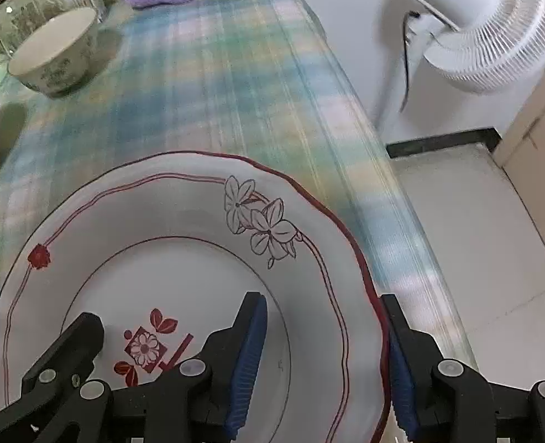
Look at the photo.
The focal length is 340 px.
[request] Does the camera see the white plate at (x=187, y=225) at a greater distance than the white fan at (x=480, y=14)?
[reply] no
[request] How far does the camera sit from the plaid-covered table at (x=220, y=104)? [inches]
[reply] 11.8 in
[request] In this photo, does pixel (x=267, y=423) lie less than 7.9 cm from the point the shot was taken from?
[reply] no
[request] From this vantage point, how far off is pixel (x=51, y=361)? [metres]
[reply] 0.093 m
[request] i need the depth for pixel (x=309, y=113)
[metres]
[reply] 0.286 m
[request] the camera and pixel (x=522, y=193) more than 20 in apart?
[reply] yes
